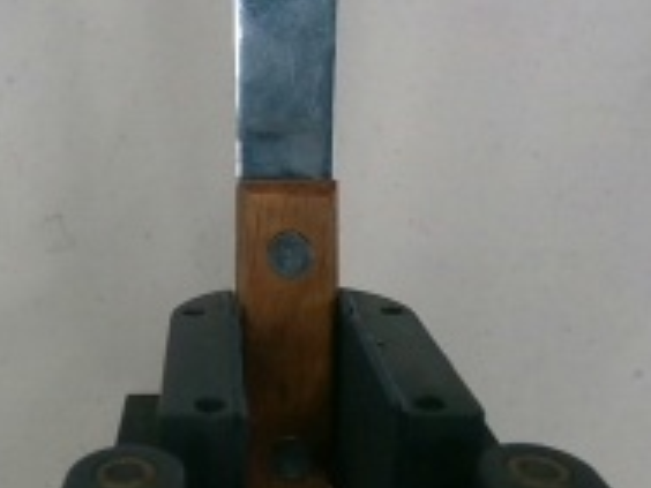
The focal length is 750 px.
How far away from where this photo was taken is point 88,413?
0.126 m

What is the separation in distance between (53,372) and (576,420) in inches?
4.21

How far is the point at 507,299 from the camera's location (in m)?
0.160

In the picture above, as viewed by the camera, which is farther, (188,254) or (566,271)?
(566,271)

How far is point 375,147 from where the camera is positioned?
15.2cm

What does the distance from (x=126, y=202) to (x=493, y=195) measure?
7.5 centimetres

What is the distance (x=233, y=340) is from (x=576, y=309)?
105mm

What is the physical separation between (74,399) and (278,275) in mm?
59

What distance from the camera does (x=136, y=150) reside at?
135 mm

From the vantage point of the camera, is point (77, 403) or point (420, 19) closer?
point (77, 403)

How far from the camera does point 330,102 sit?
0.088 metres

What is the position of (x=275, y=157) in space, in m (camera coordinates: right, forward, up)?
(-0.006, 0.088, 0.010)

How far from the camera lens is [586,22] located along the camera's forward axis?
17.5cm

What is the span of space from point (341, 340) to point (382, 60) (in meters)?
0.082

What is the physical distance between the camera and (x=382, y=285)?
0.150m

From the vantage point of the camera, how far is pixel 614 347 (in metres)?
0.168

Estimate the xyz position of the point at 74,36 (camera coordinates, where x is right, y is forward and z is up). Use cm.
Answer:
(-4.5, 13.3, 3.7)

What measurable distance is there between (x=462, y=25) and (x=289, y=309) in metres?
0.097

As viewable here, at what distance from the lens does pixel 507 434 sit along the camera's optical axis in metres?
0.156

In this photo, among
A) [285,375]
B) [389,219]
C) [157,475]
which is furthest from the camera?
[389,219]

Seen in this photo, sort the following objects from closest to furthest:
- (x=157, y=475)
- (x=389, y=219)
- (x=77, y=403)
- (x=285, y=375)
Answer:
1. (x=157, y=475)
2. (x=285, y=375)
3. (x=77, y=403)
4. (x=389, y=219)

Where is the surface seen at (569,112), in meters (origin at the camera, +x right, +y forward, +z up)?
(0.051, 0.171, 0.028)
